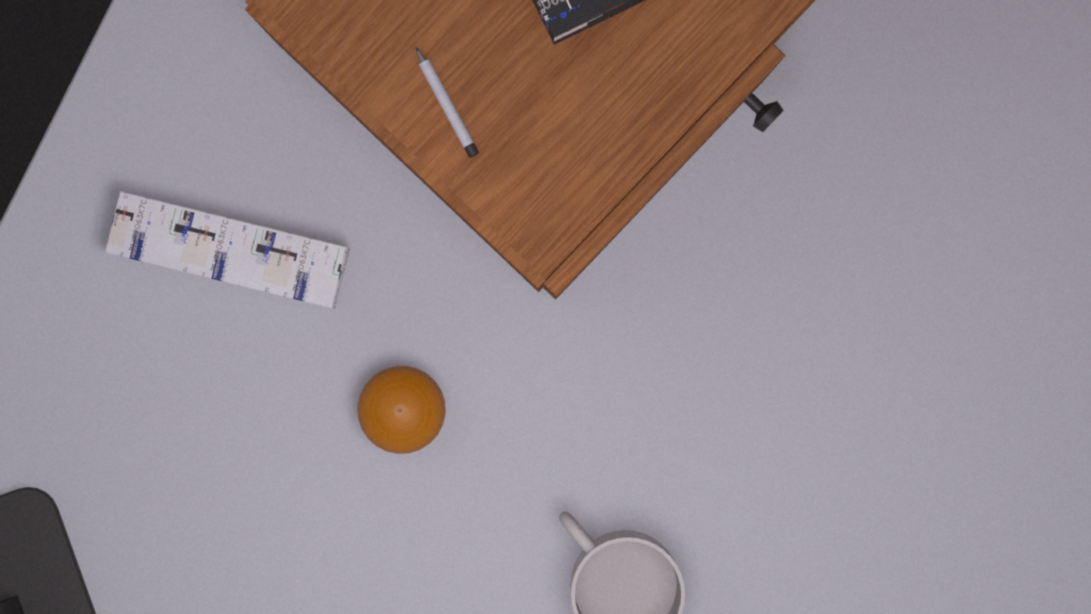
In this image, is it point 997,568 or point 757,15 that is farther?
point 997,568

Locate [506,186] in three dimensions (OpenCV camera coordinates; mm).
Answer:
(-29, -90, 2352)

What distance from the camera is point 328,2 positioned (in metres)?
2.35

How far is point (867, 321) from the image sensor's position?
103.28 inches

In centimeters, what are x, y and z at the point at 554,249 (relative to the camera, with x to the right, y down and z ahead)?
(0.7, -4.3, 235.2)

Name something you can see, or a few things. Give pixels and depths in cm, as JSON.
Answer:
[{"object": "mug", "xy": [623, 573], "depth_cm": 261.8}]

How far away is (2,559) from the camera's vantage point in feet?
8.57

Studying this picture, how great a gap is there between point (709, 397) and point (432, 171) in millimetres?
391

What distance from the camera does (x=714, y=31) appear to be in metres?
2.35

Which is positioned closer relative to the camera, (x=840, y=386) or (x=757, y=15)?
(x=757, y=15)

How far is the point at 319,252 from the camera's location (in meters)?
2.58

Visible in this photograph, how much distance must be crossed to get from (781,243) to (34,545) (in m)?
0.67

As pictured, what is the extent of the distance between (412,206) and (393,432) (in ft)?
0.65

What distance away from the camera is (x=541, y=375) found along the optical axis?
2.62 metres

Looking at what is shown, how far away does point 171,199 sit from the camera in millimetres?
2624

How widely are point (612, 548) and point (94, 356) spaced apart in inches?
18.05

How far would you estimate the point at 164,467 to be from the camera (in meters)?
2.62
